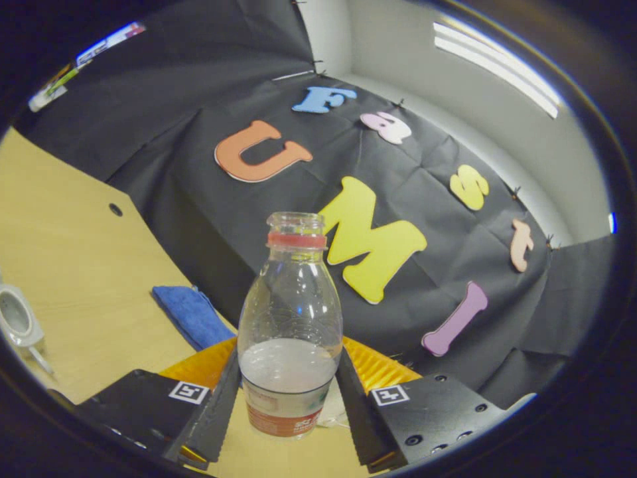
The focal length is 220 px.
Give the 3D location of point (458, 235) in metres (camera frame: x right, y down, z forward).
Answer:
(0.532, -0.019, 0.681)

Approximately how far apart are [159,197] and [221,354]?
2.750ft

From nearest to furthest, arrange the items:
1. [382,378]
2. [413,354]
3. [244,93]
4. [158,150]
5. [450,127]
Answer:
[382,378], [413,354], [158,150], [244,93], [450,127]

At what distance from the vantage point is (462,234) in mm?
685

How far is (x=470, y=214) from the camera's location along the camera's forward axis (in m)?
0.719

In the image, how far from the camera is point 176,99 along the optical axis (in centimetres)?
57.8

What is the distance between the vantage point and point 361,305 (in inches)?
22.71

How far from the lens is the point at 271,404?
0.274 ft

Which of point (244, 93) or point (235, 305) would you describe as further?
point (244, 93)

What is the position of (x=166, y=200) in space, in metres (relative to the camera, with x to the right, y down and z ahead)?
(-0.566, -0.170, 0.644)

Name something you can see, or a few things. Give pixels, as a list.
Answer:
- table [66,265]
- water bottle [290,318]

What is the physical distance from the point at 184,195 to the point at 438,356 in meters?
1.090

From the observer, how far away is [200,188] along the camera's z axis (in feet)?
2.139

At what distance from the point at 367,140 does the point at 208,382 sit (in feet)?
3.098

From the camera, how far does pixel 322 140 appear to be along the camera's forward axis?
2.567ft

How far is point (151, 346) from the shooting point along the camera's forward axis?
223mm

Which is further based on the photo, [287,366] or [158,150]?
[158,150]

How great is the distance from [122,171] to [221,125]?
530 millimetres
